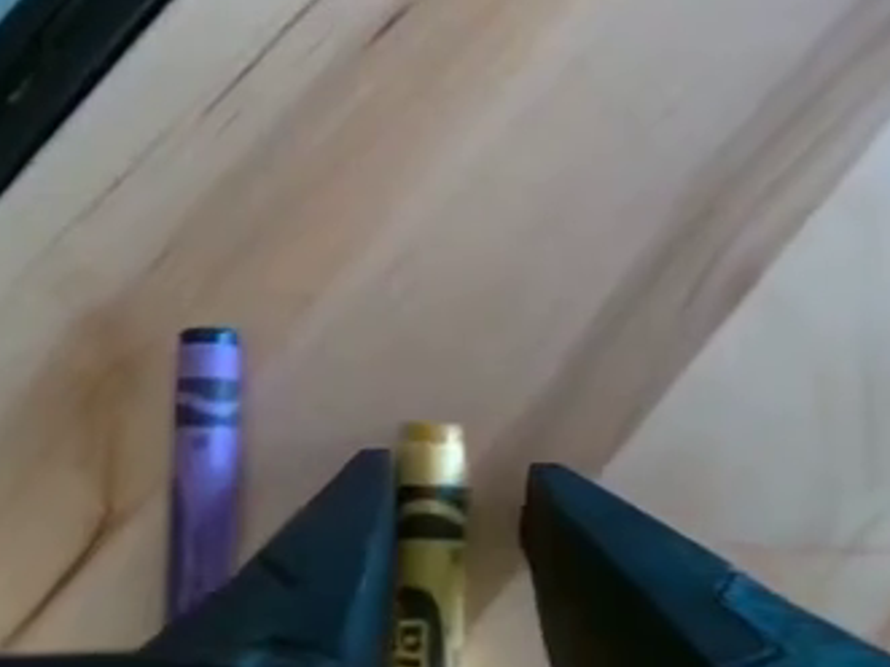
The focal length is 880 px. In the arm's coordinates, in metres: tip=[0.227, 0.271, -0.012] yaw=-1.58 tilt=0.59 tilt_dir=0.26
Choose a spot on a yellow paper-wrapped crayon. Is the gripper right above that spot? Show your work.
Yellow paper-wrapped crayon: at (428, 566)
Where the gripper would land: (490, 493)
Gap right in the image ~ -0.008 m
Gap up in the image ~ -0.009 m
Image right, in the arm's axes = (cos(yaw), sin(yaw)) = (cos(-1.58), sin(-1.58)) = (-0.009, -1.000)
Image up, in the arm's axes = (-sin(yaw), cos(yaw)) = (1.000, -0.009)
Move = gap right * image right + gap up * image up = -0.008 * (-0.009, -1.000) + (-0.009) * (1.000, -0.009) = (-0.009, 0.008) m
Goal = tip + move = (0.227, 0.271) + (-0.009, 0.008) = (0.218, 0.279) m
Length of the move = sqrt((-0.009)**2 + 0.008**2) = 0.012 m
Lined up (within 0.02 m)? 0.012 < 0.02, so yes
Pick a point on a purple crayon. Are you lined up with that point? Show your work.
Purple crayon: at (205, 458)
Where the gripper would land: (490, 493)
Gap right in the image ~ -0.037 m
Gap up in the image ~ 0.005 m
Image right, in the arm's axes = (cos(yaw), sin(yaw)) = (cos(-1.58), sin(-1.58)) = (-0.009, -1.000)
Image up, in the arm's axes = (-sin(yaw), cos(yaw)) = (1.000, -0.009)
Move = gap right * image right + gap up * image up = -0.037 * (-0.009, -1.000) + 0.005 * (1.000, -0.009) = (0.005, 0.037) m
Goal = tip + move = (0.227, 0.271) + (0.005, 0.037) = (0.232, 0.308) m
Length of the move = sqrt(0.005**2 + 0.037**2) = 0.037 m
Lined up (within 0.02 m)? 0.037 >= 0.02, so no
